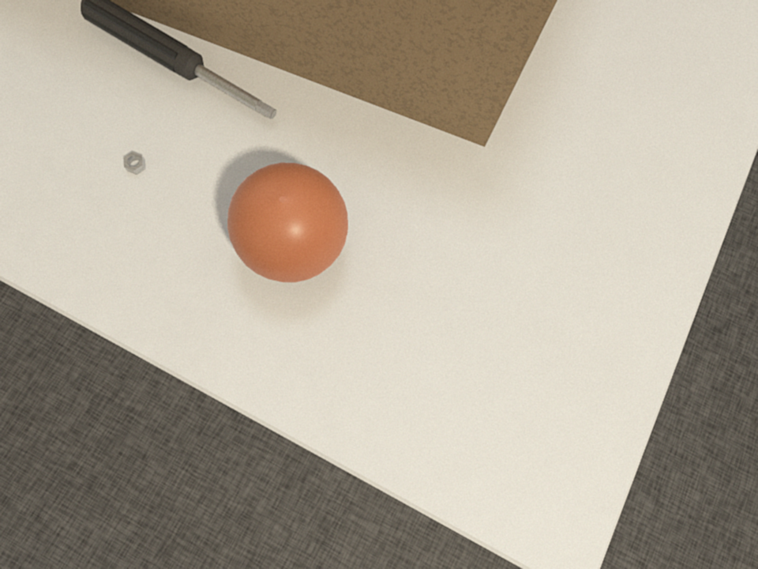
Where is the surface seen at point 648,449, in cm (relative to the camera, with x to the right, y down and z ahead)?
(55.6, 33.9, 116.8)

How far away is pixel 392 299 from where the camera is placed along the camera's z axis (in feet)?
0.961

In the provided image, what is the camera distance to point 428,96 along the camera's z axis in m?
0.294

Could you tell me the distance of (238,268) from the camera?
11.50 inches

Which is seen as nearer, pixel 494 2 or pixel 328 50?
pixel 494 2

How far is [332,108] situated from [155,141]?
0.098 m

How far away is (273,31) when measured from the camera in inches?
11.51

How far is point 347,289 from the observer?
29.3cm

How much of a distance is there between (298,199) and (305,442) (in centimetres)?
11.6

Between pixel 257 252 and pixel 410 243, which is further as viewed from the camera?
pixel 410 243

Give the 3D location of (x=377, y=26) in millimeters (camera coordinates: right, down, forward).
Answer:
(-1, -118, 260)

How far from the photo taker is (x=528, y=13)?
221 mm

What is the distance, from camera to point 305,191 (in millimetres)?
246

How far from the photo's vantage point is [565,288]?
0.300 metres

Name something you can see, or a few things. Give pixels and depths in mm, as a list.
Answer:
- screwdriver (163, 49): 303 mm
- ball (287, 222): 242 mm

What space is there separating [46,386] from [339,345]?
42.26 inches

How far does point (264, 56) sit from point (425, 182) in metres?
0.115
